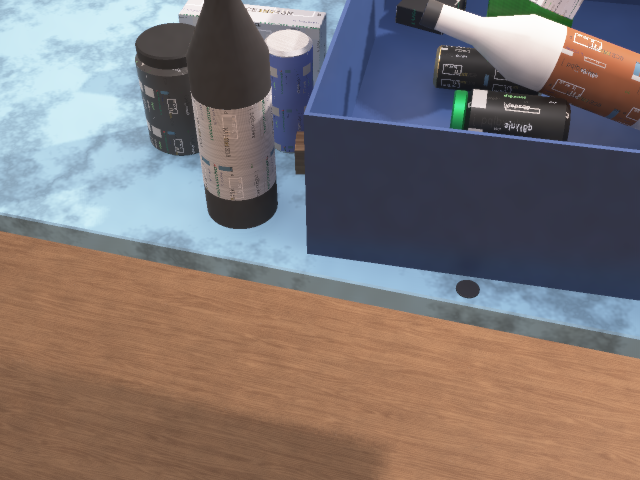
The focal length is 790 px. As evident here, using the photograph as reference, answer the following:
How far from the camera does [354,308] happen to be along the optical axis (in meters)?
2.00

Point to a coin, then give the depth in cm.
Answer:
[467, 289], 76.0 cm

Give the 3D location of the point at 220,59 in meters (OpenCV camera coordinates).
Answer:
(-0.087, -0.158, 0.691)

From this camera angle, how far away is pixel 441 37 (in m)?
1.10

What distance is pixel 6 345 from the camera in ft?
6.29

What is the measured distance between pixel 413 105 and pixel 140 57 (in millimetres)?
339

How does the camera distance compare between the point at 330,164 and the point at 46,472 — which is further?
the point at 46,472

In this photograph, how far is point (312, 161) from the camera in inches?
28.12

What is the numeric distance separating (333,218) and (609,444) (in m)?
1.23

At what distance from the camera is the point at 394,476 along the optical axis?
1.66 m

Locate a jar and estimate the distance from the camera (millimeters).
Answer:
(167, 87), 843 millimeters

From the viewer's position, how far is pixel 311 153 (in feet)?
2.32

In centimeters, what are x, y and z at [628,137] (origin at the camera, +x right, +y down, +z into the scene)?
(36.4, -12.1, 93.0)

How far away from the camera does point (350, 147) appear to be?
695mm

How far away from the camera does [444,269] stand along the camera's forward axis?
77.5cm

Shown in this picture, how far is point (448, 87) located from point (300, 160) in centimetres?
23.8

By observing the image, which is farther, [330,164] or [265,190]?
[265,190]

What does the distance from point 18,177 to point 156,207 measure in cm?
17.1

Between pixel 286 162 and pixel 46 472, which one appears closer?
pixel 286 162
